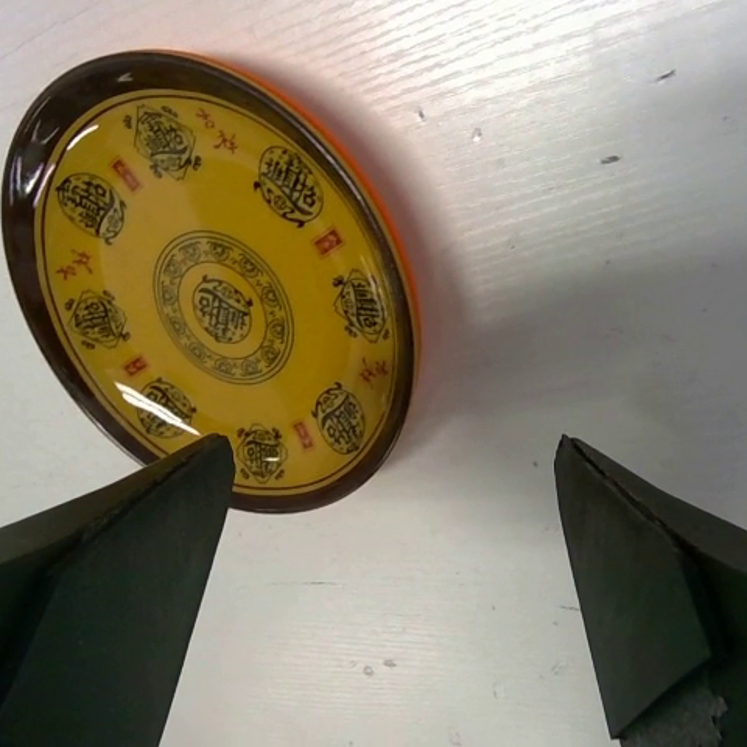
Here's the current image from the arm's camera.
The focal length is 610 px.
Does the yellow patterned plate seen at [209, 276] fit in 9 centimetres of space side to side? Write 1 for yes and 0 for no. 0
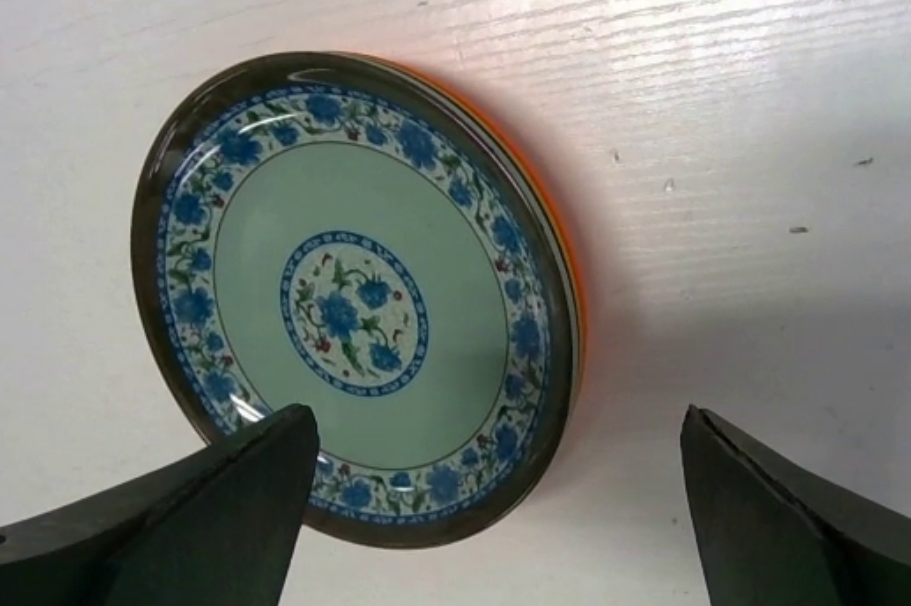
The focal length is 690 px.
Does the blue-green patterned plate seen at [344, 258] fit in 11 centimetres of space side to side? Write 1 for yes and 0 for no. 0
